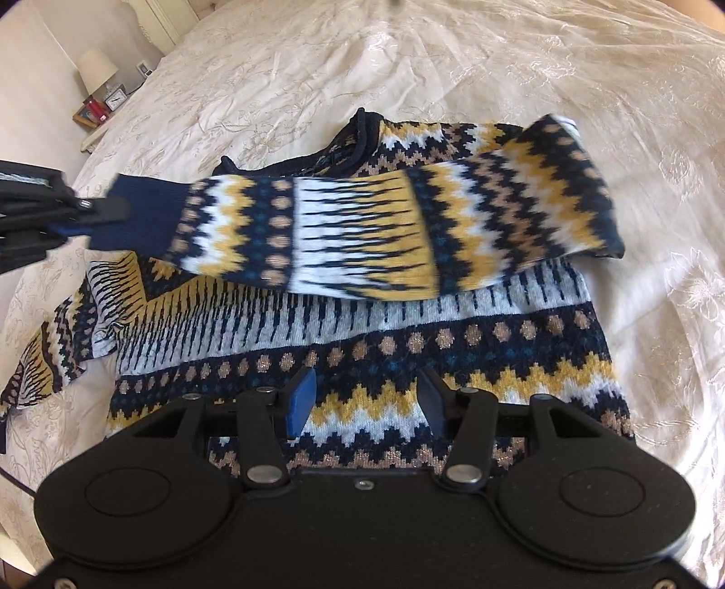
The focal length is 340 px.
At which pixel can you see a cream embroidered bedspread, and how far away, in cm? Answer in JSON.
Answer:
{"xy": [498, 59], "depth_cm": 32.4}

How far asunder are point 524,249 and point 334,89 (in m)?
0.330

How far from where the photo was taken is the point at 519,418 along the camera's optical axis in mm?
83

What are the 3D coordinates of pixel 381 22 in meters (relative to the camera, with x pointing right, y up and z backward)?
(0.029, 0.550, -0.509)

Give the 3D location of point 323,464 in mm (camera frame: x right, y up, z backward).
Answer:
(-25, -95, -177)

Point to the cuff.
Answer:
[145,217]

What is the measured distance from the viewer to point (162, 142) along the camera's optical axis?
472 millimetres

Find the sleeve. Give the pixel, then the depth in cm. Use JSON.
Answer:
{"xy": [408, 231], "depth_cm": 21.9}

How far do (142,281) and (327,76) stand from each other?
36.5cm

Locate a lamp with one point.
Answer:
(97,68)

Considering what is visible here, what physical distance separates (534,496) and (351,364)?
161 mm

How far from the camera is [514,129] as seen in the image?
0.259 meters

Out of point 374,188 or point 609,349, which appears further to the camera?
point 374,188

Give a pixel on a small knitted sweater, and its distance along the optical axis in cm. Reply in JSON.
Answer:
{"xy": [408, 344], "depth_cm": 20.0}

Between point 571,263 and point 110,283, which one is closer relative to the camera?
point 571,263

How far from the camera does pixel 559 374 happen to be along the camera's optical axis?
0.541ft

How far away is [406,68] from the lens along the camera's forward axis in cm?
35.8

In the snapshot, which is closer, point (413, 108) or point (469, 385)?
point (469, 385)

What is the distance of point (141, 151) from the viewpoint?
495 millimetres

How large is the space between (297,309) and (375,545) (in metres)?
0.205

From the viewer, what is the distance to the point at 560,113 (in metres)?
0.254

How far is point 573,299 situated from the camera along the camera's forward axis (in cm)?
18.1
